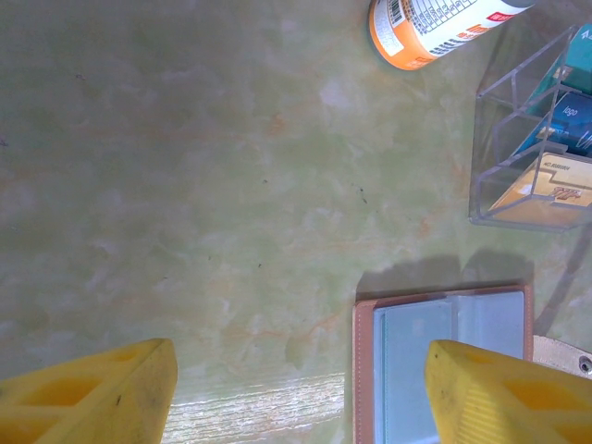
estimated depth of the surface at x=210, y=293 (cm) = 19.6
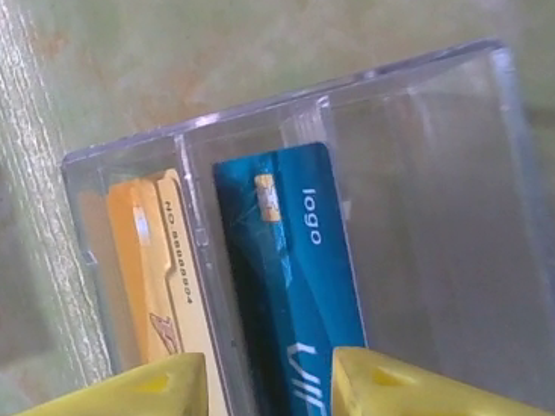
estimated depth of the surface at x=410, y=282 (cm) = 17.2
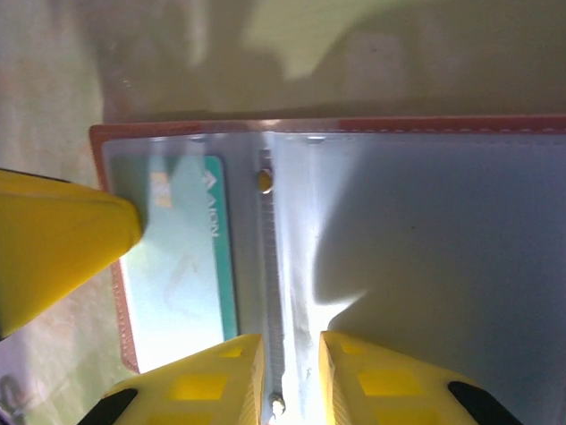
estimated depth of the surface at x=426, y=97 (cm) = 7.1
